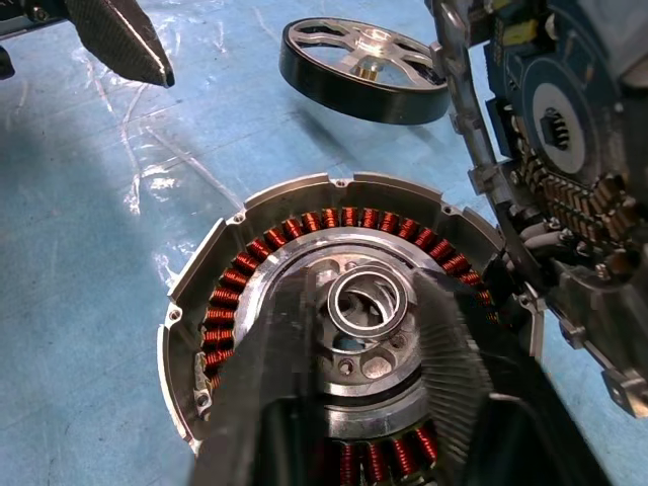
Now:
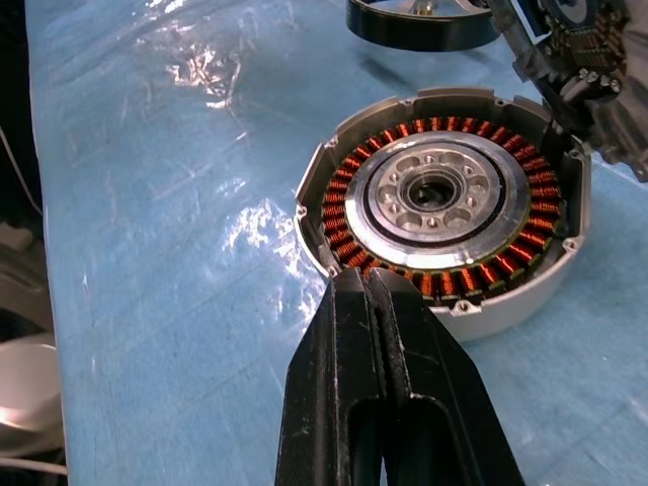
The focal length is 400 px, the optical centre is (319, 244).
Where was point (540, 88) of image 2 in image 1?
[496, 212]
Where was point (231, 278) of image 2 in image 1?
[75, 380]
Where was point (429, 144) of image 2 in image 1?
[357, 246]
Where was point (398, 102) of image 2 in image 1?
[329, 181]
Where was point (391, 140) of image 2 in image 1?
[312, 228]
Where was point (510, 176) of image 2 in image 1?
hidden
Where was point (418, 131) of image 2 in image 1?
[347, 223]
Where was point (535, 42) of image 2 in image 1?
[499, 159]
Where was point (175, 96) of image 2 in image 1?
[59, 104]
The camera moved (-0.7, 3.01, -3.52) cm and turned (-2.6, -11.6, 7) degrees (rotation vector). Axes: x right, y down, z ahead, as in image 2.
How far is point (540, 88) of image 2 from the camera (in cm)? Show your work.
Match in image 1: (496, 212)
Lens distortion: small
Corrected for the turn = (496, 212) rotated by (2.6, 11.6, -7) degrees = (598, 159)
Parallax in y = 159 − 88 = 71 px
Pixels from centre = 159 − 244 = -85 px
Depth = (focal length × move down − pixels from centre × move ahead) / parallax = (400 × 3.01 − (-85) × (-3.52)) / 71 = (1204 − 299.2) / 71 = 904.8 / 71 = 12.7 cm
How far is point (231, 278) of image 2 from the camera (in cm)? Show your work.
Match in image 1: (75, 380)
Lens distortion: small
Corrected for the turn = (75, 380) rotated by (2.6, 11.6, -7) degrees = (192, 370)
Parallax in y = 370 − 278 = 92 px
Pixels from centre = 370 − 244 = 126 px
Depth = (focal length × move down − pixels from centre × move ahead) / parallax = (400 × 3.01 − 126 × (-3.52)) / 92 = (1204 − (-443.52)) / 92 = 1647.52 / 92 = 17.9 cm
